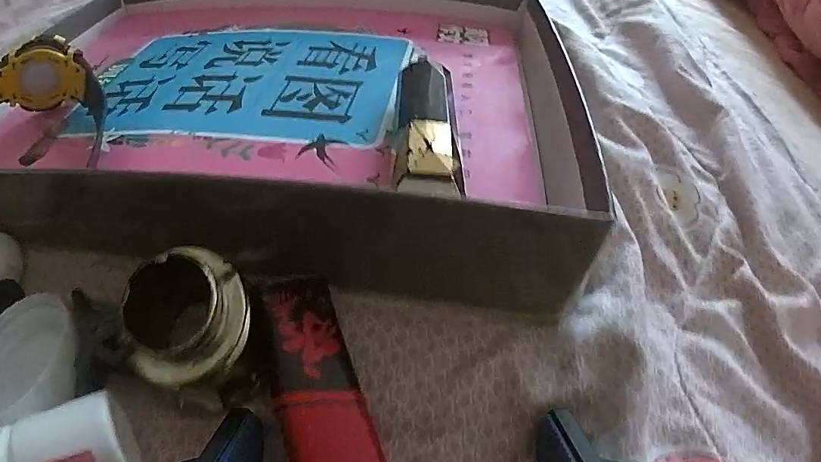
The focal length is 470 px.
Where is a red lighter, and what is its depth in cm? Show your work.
Position in the image: (337, 426)
Opposite edges: (283, 439), (368, 409)
Size in the image = √((368 − 283)² + (439 − 409)²) = 90 px
Actual size ≈ 2.3 cm
Distance from the camera = focal length × actual size ÷ size in the image = 470 × 2.3 ÷ 90 = 12.0 cm
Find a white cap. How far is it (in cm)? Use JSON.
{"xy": [23, 373], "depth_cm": 10.5}
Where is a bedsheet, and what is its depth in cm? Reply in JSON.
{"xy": [677, 304], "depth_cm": 15.5}
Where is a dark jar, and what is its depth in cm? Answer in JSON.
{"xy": [186, 315], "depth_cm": 11.0}
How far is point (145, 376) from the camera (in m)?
0.102
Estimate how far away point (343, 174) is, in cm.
15.9
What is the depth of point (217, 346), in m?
0.105
